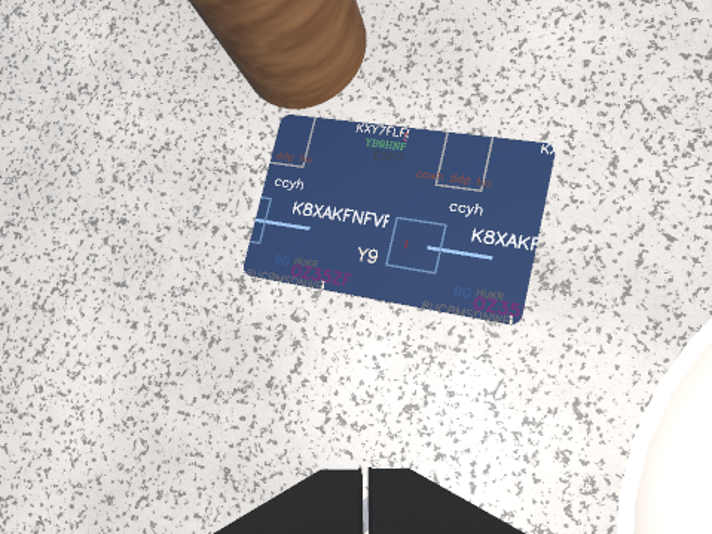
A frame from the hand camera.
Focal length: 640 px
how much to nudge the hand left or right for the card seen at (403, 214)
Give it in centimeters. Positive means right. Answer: 1.2
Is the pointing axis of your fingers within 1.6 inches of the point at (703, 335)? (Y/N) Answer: N
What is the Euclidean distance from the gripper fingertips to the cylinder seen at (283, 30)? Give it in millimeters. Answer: 122
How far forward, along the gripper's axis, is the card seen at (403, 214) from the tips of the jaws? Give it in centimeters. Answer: 9.9
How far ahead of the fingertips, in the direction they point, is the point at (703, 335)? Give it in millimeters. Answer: 29
